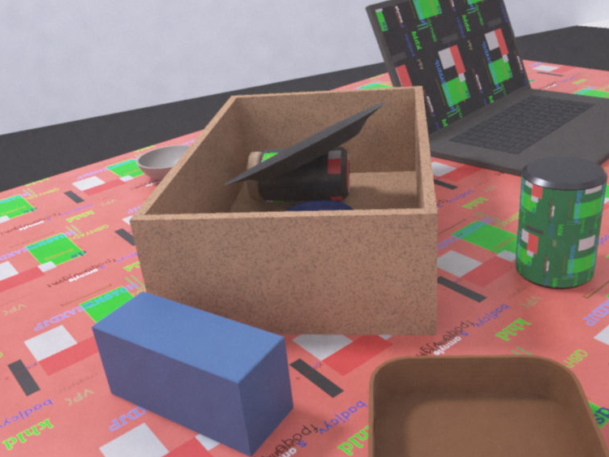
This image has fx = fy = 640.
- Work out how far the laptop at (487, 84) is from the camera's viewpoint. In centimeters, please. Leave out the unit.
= 107.1
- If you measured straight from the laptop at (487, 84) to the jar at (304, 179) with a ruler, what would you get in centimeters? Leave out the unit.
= 45.8
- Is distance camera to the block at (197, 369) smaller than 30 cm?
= Nope.
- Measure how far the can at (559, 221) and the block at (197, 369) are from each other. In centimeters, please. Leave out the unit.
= 34.6
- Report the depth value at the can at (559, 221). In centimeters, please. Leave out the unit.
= 57.0
